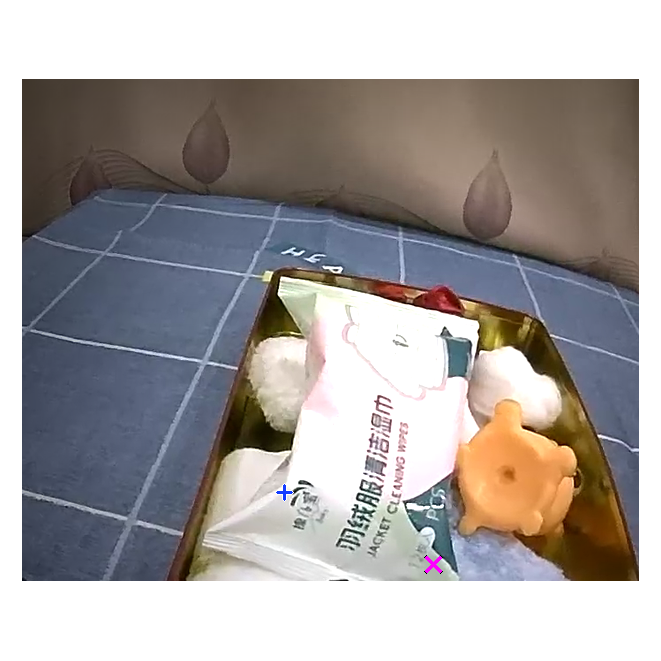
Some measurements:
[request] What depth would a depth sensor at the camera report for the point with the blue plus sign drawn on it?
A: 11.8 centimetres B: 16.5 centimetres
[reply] B: 16.5 centimetres
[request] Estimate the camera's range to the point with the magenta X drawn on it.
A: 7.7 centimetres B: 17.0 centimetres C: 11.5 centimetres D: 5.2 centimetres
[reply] B: 17.0 centimetres
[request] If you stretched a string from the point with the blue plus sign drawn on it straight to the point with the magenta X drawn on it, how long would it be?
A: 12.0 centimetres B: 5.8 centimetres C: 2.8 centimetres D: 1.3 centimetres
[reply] B: 5.8 centimetres
